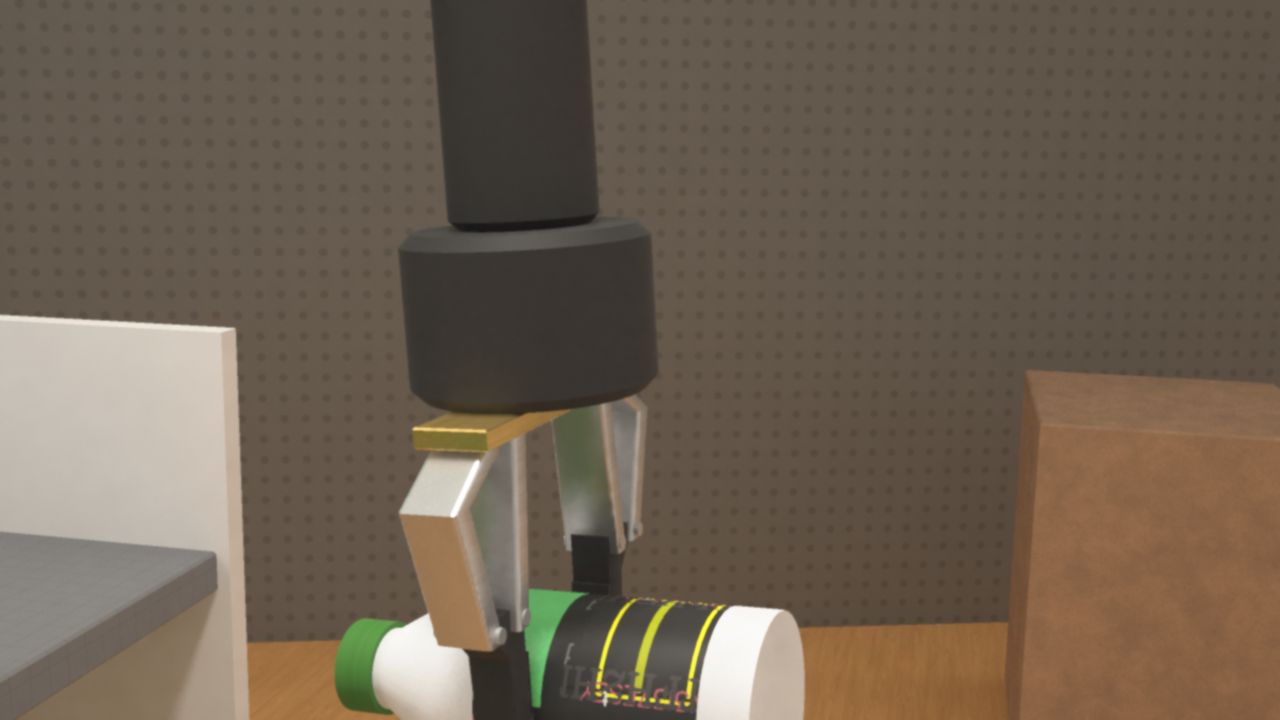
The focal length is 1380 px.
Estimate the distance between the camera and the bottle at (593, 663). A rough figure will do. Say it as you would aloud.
forty centimetres
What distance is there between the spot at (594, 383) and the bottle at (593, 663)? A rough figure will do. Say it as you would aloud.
eight centimetres
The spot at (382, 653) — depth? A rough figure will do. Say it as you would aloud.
forty-four centimetres
